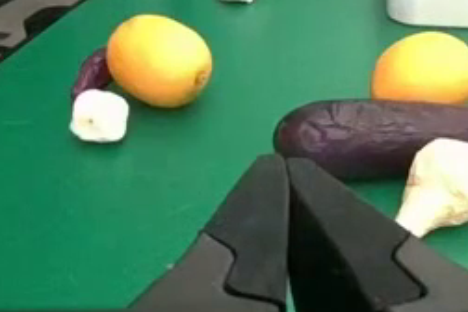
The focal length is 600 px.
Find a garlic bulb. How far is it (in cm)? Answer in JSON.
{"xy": [446, 192], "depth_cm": 28.3}
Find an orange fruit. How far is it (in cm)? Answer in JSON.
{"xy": [158, 52], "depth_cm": 38.0}
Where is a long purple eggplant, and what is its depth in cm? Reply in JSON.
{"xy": [361, 134], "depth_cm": 31.7}
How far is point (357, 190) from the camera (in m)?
0.326
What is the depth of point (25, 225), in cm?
30.4
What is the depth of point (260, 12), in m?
0.550
